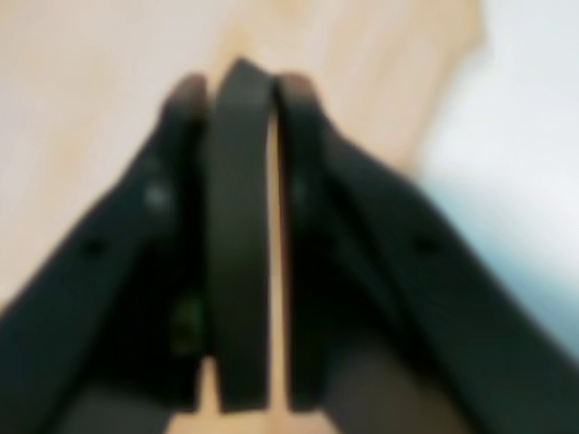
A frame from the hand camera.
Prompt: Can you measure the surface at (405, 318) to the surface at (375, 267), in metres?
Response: 0.009 m

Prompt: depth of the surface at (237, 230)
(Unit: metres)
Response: 0.093 m

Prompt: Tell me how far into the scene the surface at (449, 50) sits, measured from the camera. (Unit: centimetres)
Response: 19.2 cm

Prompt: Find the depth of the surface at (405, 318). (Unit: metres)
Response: 0.076 m

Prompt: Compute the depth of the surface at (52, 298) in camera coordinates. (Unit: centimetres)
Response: 7.7 cm

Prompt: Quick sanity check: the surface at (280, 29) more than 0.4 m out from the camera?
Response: no

